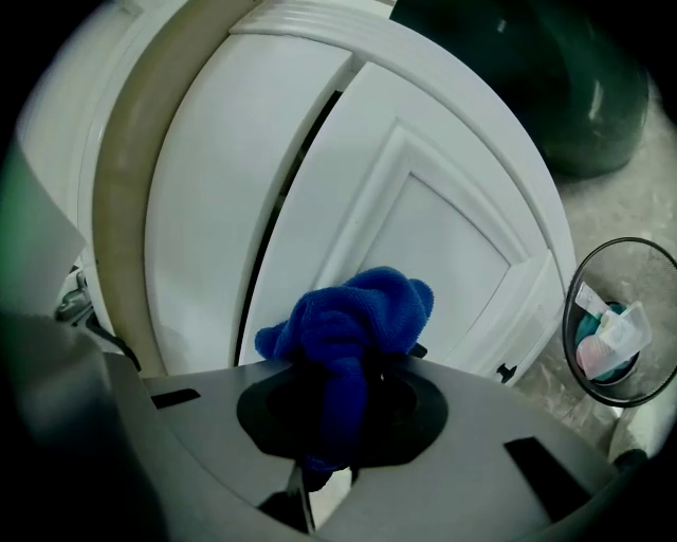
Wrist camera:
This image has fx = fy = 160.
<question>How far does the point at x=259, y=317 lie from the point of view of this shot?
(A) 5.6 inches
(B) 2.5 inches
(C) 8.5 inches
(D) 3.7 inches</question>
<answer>D</answer>
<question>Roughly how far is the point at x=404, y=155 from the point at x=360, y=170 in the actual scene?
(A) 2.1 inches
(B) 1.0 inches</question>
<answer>B</answer>
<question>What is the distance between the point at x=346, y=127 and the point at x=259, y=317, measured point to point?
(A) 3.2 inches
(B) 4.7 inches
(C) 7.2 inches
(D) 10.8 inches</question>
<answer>B</answer>
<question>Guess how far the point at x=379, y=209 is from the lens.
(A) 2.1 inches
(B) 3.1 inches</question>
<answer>B</answer>
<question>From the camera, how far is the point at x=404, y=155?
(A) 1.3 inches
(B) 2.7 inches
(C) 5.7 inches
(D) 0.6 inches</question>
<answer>B</answer>
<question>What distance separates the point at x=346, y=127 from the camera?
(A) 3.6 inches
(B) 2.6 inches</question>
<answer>B</answer>
